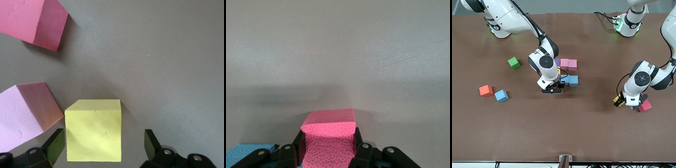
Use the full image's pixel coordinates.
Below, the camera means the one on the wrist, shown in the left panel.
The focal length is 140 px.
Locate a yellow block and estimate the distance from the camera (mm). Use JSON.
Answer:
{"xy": [93, 130], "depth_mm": 149}

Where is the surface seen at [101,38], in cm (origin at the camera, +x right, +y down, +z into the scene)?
(-1.7, -6.9, 19.9)

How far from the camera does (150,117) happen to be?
208 millimetres

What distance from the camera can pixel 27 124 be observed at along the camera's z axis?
15.1 centimetres

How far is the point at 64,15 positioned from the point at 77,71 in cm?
8.0

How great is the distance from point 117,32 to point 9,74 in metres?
0.177

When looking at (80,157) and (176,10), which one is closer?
(80,157)

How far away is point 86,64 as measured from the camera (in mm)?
203

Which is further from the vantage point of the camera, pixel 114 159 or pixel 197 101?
pixel 197 101

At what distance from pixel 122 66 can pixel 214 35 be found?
0.140 m

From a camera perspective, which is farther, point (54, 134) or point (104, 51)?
point (104, 51)

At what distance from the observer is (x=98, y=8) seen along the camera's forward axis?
195 mm

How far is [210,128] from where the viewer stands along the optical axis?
20.7 cm

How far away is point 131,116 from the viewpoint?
0.683 feet

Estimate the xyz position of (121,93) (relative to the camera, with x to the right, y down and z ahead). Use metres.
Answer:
(0.013, 0.012, 0.205)

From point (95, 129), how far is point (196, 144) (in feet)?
0.547

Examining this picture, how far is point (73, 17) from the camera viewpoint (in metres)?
0.197

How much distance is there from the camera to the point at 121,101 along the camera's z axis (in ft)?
0.678
